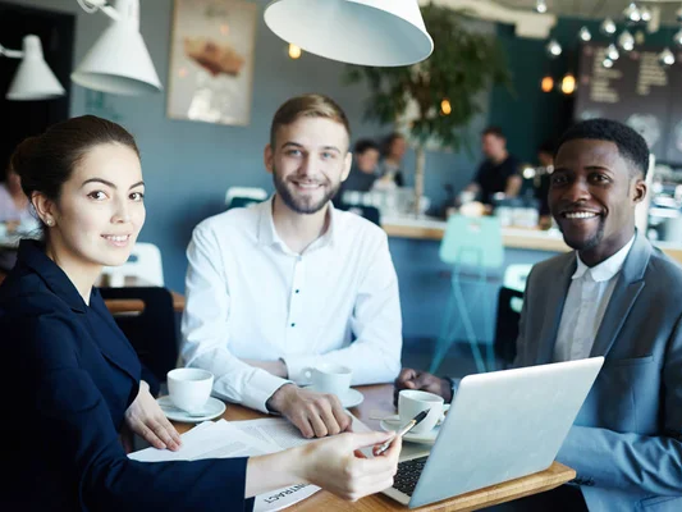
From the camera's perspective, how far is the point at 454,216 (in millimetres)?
4670

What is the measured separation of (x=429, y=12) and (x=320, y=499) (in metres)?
4.91

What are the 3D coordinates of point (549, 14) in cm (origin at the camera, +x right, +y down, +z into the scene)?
(241, -278, 783)

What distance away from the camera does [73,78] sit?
8.46ft

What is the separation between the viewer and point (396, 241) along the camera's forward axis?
528 centimetres

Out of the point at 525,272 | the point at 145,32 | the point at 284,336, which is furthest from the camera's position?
the point at 145,32

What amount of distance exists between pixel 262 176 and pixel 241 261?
14.4ft

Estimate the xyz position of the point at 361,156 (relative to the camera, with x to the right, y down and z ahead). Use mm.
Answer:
(179, -867, 5937)

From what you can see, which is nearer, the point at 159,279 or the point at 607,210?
the point at 607,210

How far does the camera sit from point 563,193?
174cm

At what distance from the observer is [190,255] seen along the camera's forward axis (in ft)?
6.71

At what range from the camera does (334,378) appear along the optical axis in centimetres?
150

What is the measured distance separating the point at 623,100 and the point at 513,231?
3301 millimetres

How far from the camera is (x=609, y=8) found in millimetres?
7769

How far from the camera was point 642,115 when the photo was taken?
7416mm

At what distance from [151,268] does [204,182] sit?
2.78 meters

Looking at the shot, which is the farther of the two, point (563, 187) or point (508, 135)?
point (508, 135)

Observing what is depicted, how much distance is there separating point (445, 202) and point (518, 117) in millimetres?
1892

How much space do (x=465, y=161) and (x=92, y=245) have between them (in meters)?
6.75

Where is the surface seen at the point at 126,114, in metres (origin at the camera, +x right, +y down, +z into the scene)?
(-1.81, -1.19, 5.72)

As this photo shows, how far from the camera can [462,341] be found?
5638mm

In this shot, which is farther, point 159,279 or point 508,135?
point 508,135

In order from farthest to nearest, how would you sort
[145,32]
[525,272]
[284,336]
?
[145,32]
[525,272]
[284,336]
